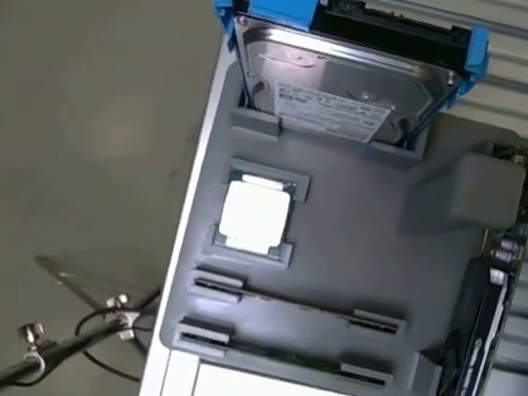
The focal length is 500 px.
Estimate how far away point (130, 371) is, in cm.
119.6
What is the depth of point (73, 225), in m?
1.21
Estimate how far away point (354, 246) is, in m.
0.35
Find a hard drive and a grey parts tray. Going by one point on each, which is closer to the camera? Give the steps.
Hard drive: pixel (340, 68), depth ≈ 21.9 cm
Grey parts tray: pixel (329, 299), depth ≈ 34.5 cm
Comparison: 21.9 < 34.5
Answer: hard drive
